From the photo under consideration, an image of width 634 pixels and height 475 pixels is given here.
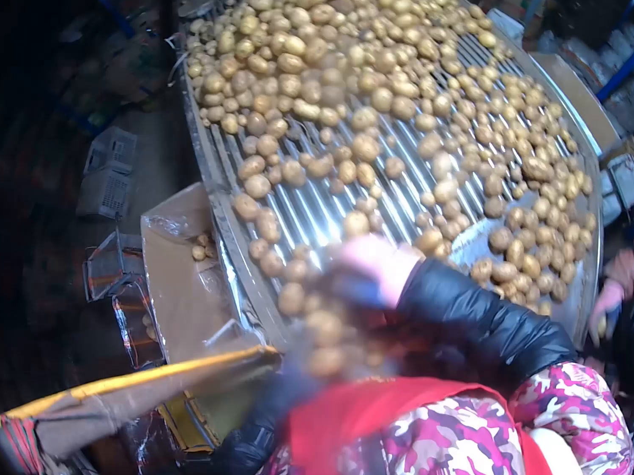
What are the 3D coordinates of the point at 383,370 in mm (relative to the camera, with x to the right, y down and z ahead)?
(127, 264, 457)

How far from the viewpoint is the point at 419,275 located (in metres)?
0.31

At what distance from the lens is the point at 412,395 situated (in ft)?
0.73

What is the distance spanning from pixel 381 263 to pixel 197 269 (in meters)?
0.70

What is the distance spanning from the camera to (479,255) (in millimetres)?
481

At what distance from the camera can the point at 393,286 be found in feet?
1.05

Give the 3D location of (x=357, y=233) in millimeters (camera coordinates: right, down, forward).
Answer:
(74, -7, 472)

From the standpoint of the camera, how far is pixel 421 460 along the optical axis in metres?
0.12

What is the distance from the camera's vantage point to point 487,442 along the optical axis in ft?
0.38

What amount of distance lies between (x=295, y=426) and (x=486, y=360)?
0.846ft

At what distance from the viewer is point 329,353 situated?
0.37 m

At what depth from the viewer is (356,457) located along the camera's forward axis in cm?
15.9

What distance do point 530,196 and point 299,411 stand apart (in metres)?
0.66

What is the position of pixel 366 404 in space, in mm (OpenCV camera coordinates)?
(48, 175, 230)

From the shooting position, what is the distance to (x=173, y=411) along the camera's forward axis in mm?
701

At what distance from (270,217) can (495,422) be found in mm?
489

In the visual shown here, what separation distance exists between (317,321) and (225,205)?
12.52 inches
